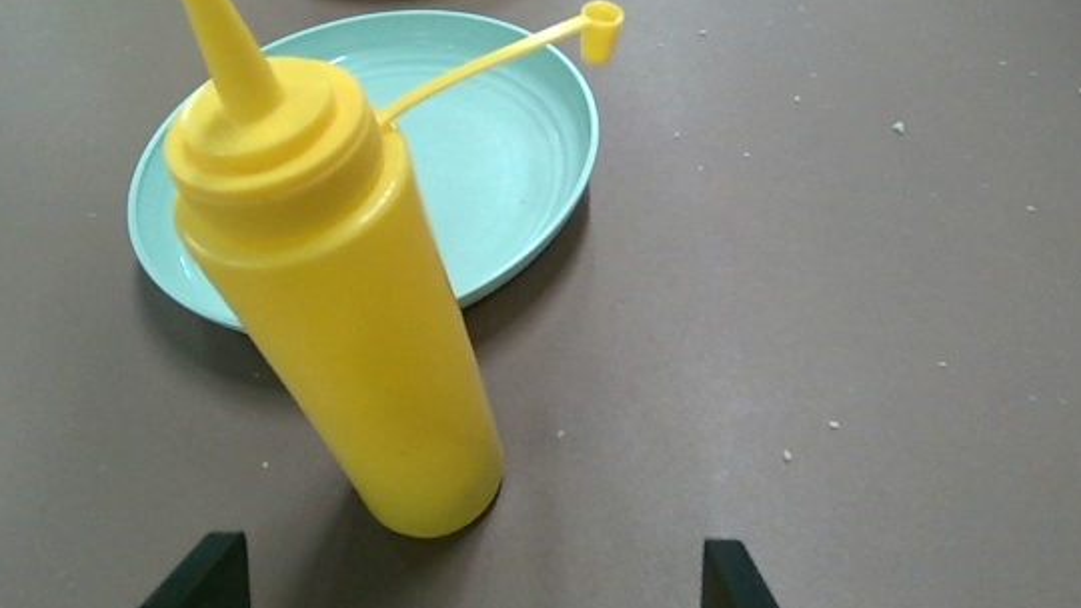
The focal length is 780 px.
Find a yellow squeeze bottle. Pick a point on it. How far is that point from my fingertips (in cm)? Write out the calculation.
Where the fingertips would meet: pixel (482, 555), depth ≈ 16.4 cm
Yellow squeeze bottle: pixel (299, 215), depth ≈ 13.4 cm
Ahead = object depth - fingertip depth = 13.4 - 16.4 = -3.0 cm
Right of the fingertips ≈ -3.0 cm
Down from the fingertips ≈ -7.0 cm
Total distance = √(ahead² + right² + down²) = √((-3.0)² + (-3.0)² + (-7.0)²) = 8.2 cm
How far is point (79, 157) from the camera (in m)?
0.384
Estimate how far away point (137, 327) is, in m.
0.309
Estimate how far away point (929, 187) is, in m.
0.316
